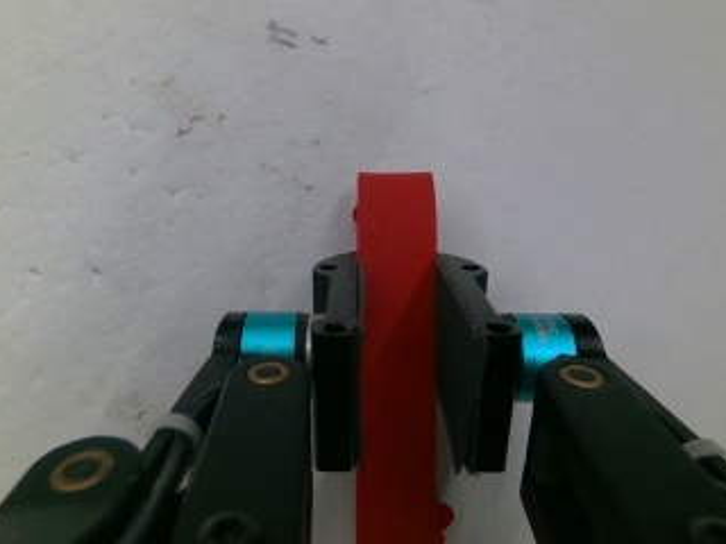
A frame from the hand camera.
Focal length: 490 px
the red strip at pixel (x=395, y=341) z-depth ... 89mm
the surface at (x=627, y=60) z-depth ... 128mm
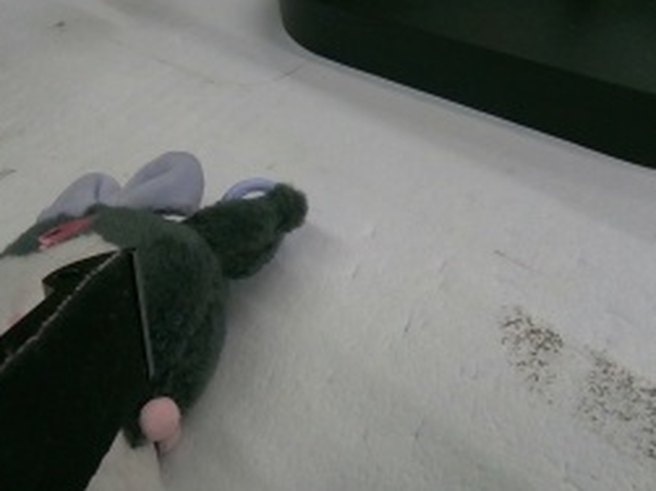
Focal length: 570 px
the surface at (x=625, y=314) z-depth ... 166mm
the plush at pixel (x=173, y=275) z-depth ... 134mm
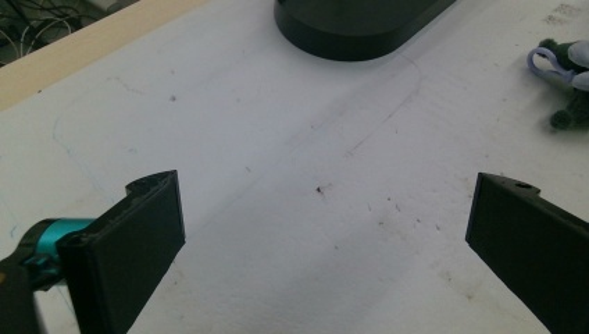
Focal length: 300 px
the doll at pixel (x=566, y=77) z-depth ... 267mm
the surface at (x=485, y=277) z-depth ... 197mm
